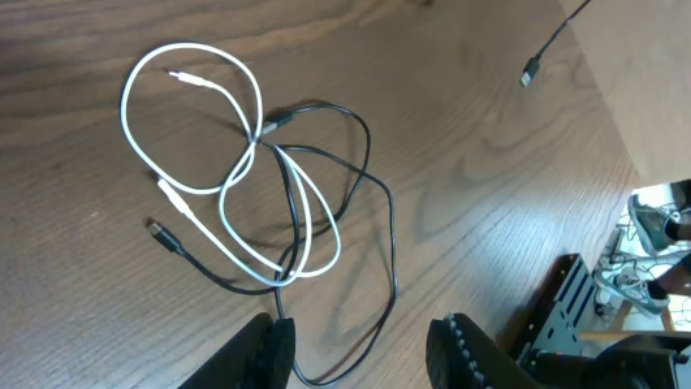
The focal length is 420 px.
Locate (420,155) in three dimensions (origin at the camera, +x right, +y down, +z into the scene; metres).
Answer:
(0.080, -0.042, 0.445)

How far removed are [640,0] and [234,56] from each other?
0.689m

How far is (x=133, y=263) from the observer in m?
0.273

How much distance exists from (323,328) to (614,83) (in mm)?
717

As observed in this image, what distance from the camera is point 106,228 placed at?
26.8 centimetres

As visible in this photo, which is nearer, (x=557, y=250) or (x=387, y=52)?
(x=387, y=52)

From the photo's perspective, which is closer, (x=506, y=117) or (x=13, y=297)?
(x=13, y=297)

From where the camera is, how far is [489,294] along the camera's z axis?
46.6cm

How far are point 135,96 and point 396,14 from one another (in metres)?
0.299

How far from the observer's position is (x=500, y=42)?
58.8cm

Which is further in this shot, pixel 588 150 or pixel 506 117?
pixel 588 150

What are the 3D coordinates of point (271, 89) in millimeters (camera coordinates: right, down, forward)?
(-62, -89, 356)

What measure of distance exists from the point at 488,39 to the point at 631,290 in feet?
5.885

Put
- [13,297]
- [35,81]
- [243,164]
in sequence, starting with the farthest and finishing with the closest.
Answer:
[243,164], [35,81], [13,297]

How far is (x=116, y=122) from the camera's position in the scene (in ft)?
0.928

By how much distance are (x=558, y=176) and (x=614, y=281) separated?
5.764ft

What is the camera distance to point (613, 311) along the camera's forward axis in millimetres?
2027

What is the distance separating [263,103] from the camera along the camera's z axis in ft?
1.147

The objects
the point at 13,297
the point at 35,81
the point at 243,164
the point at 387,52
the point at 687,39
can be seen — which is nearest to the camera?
the point at 13,297

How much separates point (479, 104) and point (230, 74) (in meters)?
0.322

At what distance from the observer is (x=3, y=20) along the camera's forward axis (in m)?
0.259

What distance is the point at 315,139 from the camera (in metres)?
0.373

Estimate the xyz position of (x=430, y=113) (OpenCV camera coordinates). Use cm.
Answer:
(9.5, -9.0, 46.8)
